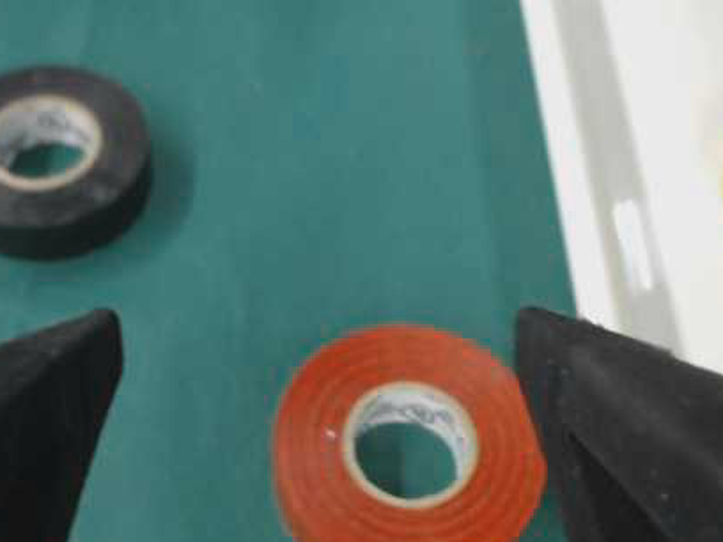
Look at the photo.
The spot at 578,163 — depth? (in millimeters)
Somewhere near 330 mm.
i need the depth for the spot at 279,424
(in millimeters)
The spot at 279,424 sits about 306 mm away.
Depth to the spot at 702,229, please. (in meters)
0.371 m.
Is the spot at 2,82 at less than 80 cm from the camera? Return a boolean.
true
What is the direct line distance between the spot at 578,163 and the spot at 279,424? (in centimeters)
11.3 cm or so.
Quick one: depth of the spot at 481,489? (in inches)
11.8 in from the camera.
